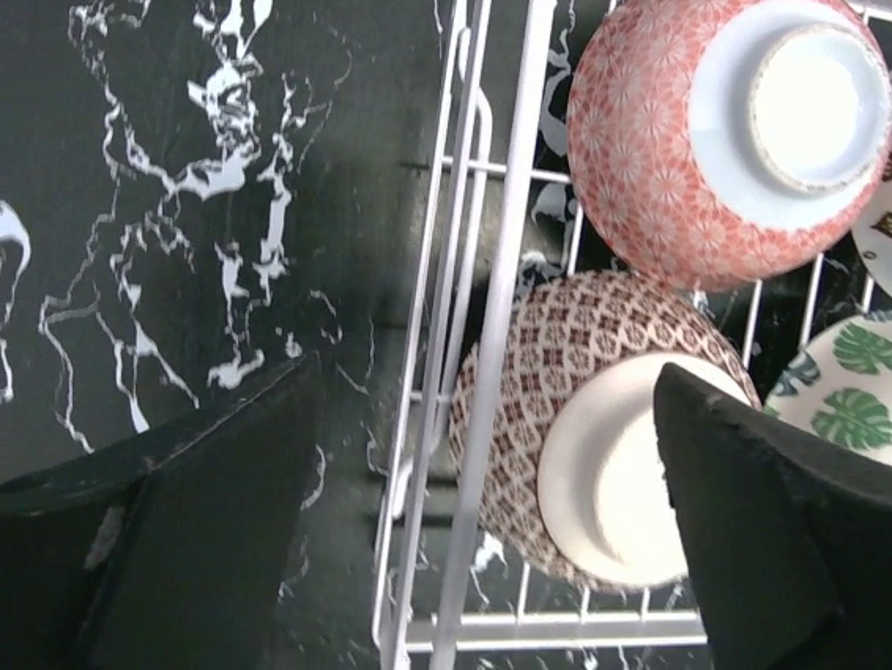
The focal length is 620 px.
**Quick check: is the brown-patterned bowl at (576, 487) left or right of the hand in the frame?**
right

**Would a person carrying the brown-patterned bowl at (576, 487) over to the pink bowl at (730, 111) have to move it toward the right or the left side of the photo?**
right

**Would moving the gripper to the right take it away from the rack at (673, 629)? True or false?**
false

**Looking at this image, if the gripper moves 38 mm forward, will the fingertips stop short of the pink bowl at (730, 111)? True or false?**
true

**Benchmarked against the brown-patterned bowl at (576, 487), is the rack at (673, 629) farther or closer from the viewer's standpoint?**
farther

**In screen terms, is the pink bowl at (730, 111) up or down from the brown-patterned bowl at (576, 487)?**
up

